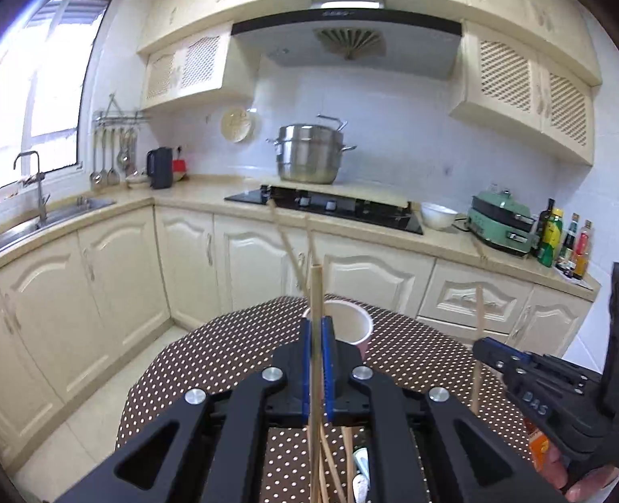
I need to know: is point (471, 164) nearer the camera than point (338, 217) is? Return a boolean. False
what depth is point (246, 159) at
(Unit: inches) 56
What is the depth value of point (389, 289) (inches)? 31
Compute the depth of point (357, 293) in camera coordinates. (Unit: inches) 33
